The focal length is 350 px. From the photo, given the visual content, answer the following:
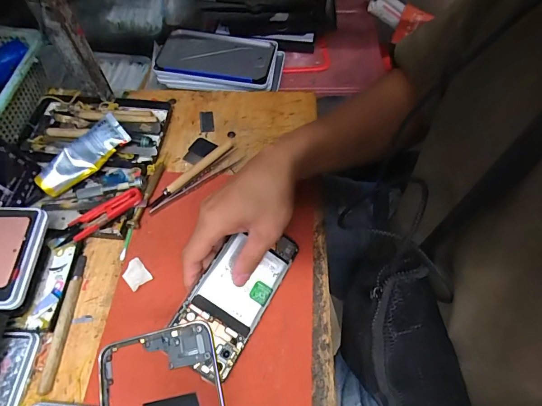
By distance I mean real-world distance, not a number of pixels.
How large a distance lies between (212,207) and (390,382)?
0.22 m

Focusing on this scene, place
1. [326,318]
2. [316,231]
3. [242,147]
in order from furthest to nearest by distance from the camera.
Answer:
[242,147], [316,231], [326,318]

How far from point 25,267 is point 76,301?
58 millimetres

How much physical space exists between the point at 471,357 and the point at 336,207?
0.26 m

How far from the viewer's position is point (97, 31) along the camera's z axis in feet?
2.25

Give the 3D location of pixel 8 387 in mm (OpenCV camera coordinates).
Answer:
(-228, 161, 301)

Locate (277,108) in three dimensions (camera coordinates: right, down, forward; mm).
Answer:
(9, -133, 490)

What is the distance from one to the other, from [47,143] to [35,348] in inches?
9.69

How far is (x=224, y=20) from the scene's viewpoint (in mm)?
547

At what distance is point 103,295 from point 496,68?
1.358ft

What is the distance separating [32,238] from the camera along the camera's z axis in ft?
1.12

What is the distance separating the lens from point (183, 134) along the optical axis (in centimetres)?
46.3

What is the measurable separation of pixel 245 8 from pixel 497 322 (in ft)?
1.68

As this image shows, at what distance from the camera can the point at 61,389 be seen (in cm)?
31.6

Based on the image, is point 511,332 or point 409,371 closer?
point 511,332

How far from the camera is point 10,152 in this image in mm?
386

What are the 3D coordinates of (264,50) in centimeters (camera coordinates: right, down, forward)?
(-1.0, -24.2, 54.9)

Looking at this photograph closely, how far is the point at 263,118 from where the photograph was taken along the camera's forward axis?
479 mm

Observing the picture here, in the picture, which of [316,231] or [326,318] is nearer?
[326,318]

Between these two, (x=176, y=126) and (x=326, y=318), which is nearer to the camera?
(x=326, y=318)

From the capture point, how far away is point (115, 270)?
0.37 metres

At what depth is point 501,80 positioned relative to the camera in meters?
0.27

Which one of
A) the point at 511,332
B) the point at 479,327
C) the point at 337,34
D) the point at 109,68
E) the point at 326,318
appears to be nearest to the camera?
the point at 511,332
